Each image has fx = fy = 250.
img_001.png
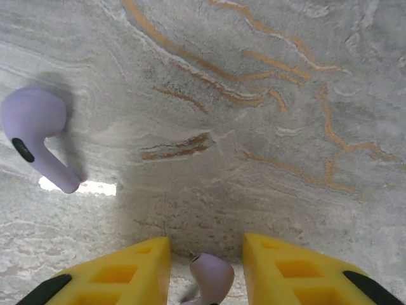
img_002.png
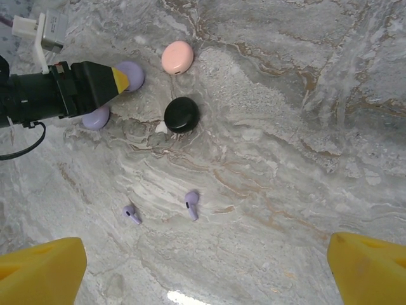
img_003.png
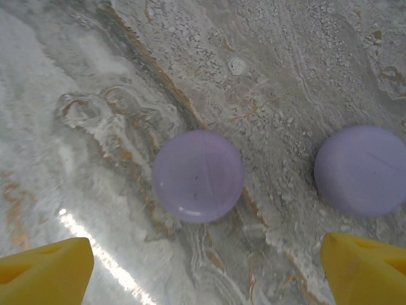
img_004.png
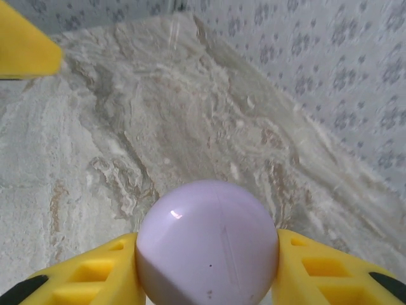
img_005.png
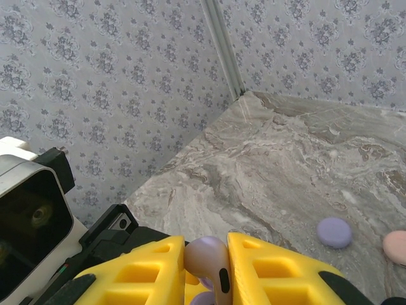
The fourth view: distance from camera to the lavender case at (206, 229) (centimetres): 7.8
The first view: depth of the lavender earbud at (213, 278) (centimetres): 8.6
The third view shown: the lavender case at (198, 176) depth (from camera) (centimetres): 12.7
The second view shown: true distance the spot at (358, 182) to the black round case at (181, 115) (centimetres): 20.8
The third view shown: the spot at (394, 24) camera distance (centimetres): 14.6
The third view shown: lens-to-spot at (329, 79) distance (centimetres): 14.6
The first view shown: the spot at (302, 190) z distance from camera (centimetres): 8.8
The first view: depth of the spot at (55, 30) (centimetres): 7.0
